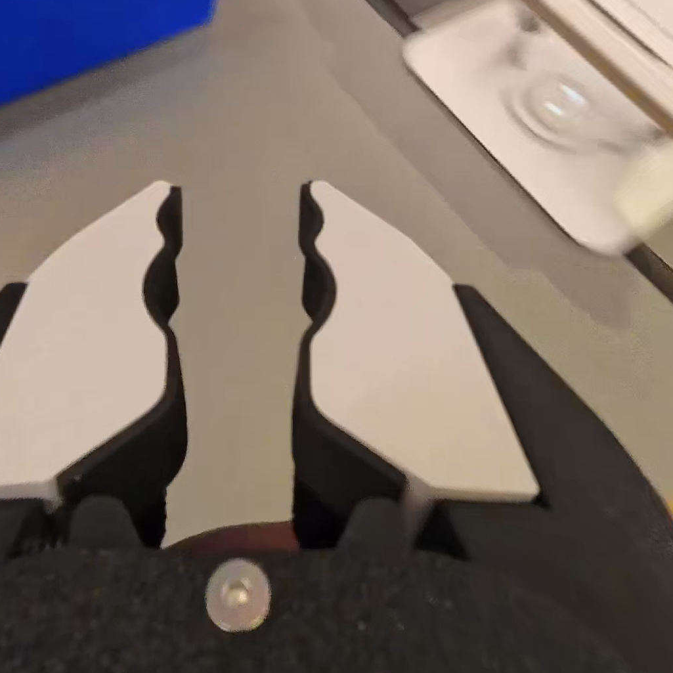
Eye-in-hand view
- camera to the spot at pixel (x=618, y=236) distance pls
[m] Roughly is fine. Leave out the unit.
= 0.42
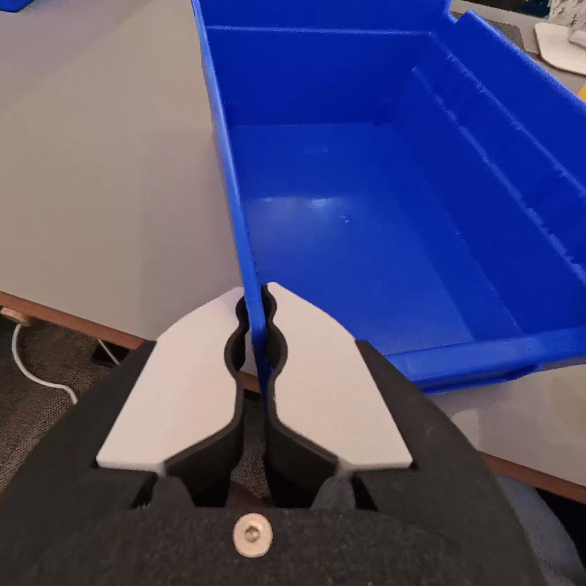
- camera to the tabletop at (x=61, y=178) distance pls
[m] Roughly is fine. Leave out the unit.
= 0.25
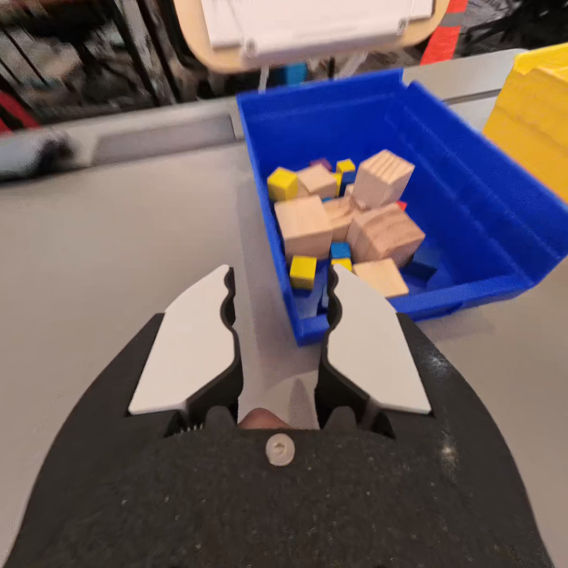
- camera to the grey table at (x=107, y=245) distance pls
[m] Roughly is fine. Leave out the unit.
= 0.31
